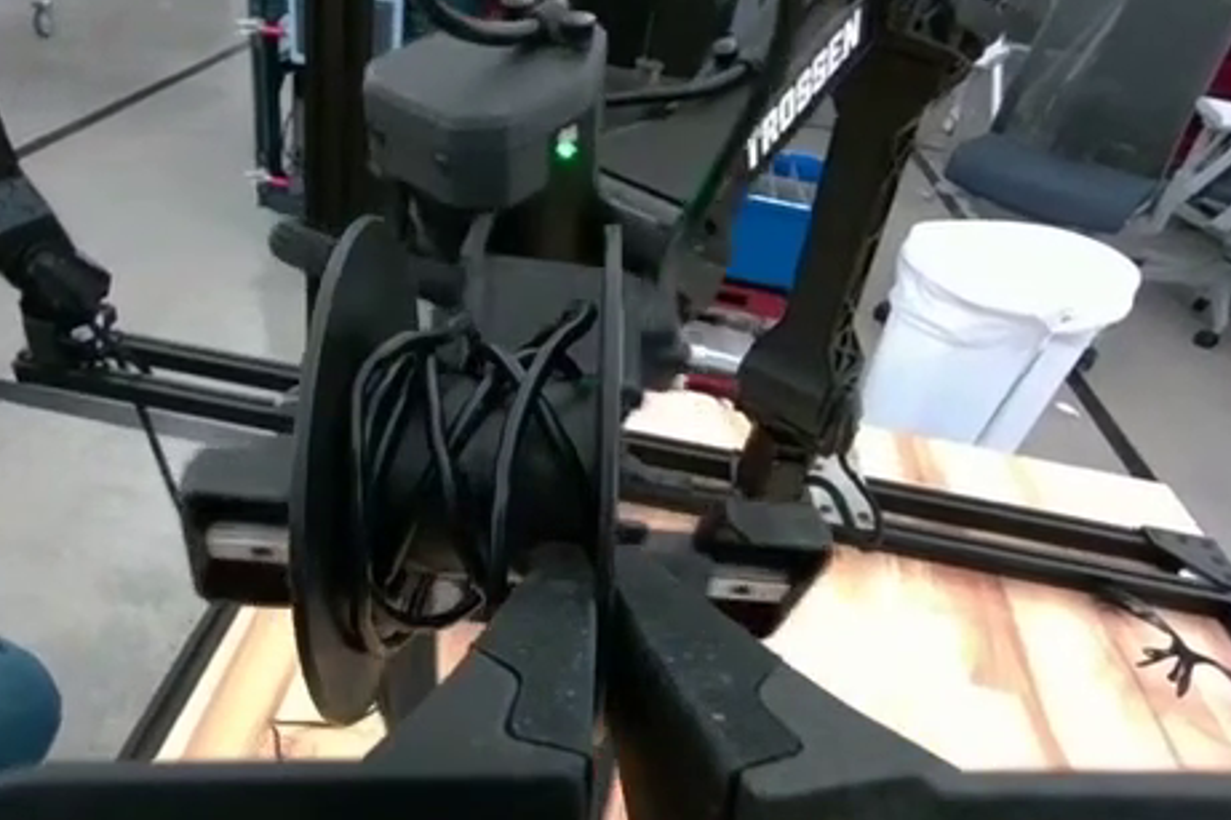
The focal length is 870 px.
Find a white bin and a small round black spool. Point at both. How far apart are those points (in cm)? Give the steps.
White bin: at (1013, 289), depth ≈ 162.5 cm
Small round black spool: at (367, 295), depth ≈ 13.1 cm
Offset across the image ≈ 99.5 cm
Depth offset = 162.5 − 13.1 = 149.4 cm
Total distance = √(offset across the image² + depth offset²) = √(99.5² + 149.4²) = 179.5 cm
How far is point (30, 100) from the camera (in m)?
3.401
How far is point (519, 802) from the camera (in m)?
0.035
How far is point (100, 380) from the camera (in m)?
0.722
